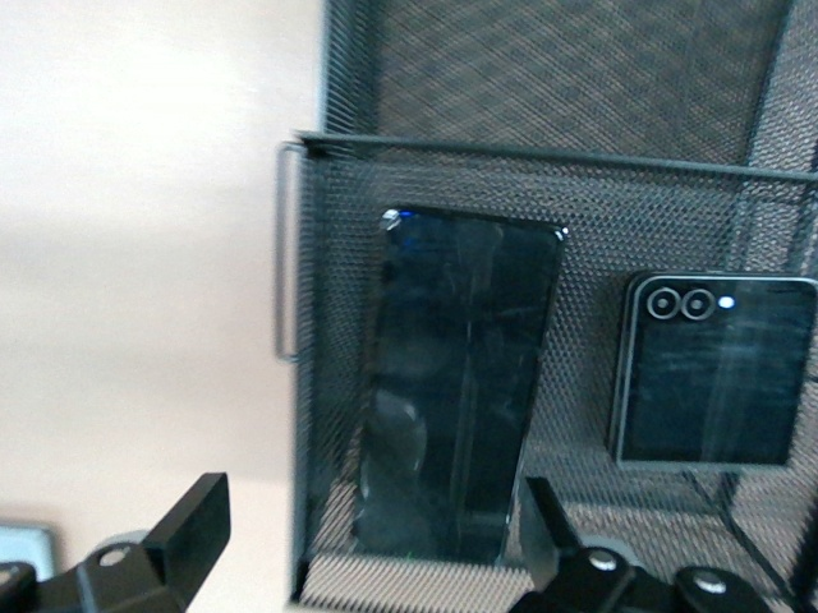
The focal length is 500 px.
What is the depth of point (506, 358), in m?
0.20
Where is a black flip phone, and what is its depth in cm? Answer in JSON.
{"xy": [716, 370], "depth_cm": 19.8}
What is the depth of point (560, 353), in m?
0.22
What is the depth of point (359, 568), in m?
0.23
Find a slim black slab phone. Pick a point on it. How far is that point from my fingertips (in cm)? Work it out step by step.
Where the fingertips would meet: pixel (379, 488), depth ≈ 16.4 cm
Slim black slab phone: pixel (454, 436), depth ≈ 21.3 cm
Forward = object depth - fingertip depth = 21.3 - 16.4 = 4.9 cm
Right of the fingertips ≈ 2.9 cm
Down from the fingertips ≈ -0.5 cm
Straight-line distance = √(forward² + right² + down²) = √(4.9² + 2.9² + (-0.5)²) = 5.7 cm
